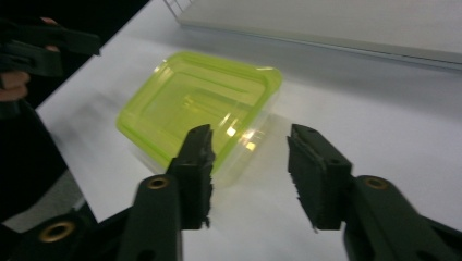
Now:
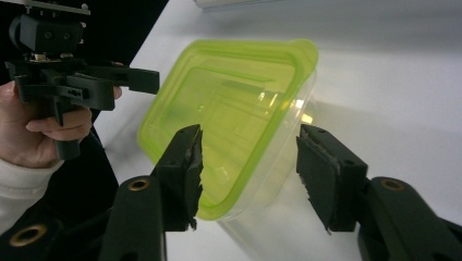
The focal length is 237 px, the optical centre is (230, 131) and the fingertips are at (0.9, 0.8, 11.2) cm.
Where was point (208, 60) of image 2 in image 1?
[192, 68]
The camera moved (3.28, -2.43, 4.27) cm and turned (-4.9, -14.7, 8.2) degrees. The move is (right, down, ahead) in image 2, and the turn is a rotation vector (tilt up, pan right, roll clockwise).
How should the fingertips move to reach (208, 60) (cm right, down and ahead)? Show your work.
In image 1: (192, 68)
Lens distortion: small
With the camera's turn undone = (192, 68) rotated by (4.9, 14.7, -8.2) degrees = (243, 49)
Shift in x = 243 - 208 = 35 px
Pixels from centre = 243 - 230 = 13 px
Depth = (focal length * move right - pixels from centre * move ahead) / shift = (237 * 3.28 - 13 * 4.27) / 35 = (777.36 - 55.51) / 35 = 721.85 / 35 = 20.6 cm
Right of the camera = (x - centre x) * depth / focal length = (208 - 230) * 20.6 / 237 = -1.9 cm
Down from the camera = (y - centre y) * depth / focal length = (60 - 131) * 20.6 / 237 = -6.2 cm
Offset = (right, down, depth) - fingertips = (-1.9, -6.2, 20.6) - (0.9, 0.8, 11.2) = (-2.8, -7.0, 9.4) cm
Between the fingers? no
